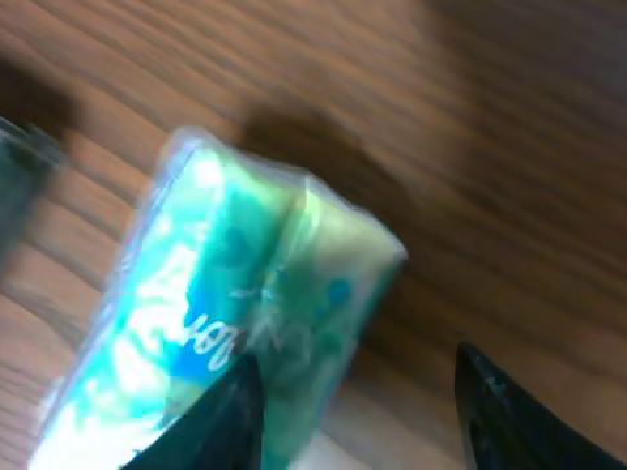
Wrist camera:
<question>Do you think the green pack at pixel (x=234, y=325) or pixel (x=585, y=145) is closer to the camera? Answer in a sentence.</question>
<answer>That would be the green pack at pixel (x=234, y=325).</answer>
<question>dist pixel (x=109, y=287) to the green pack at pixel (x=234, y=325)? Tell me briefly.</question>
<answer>Roughly 0.053 m.</answer>
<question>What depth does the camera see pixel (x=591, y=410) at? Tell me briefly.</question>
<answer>About 0.108 m from the camera.</answer>
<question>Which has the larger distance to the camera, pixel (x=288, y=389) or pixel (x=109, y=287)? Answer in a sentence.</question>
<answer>Pixel (x=109, y=287) is deeper.</answer>
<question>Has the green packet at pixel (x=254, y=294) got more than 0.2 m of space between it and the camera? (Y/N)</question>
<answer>N</answer>
